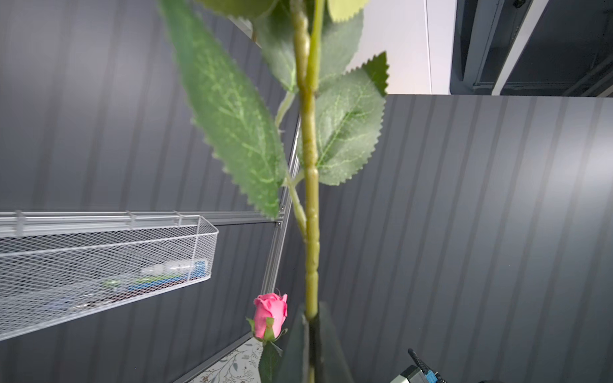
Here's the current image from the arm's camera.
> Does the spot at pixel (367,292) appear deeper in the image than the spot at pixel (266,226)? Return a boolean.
false
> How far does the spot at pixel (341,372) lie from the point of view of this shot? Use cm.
6.2
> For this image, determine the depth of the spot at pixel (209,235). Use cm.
52.0
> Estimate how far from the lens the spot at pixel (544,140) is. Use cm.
53.8
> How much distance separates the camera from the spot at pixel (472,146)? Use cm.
61.1
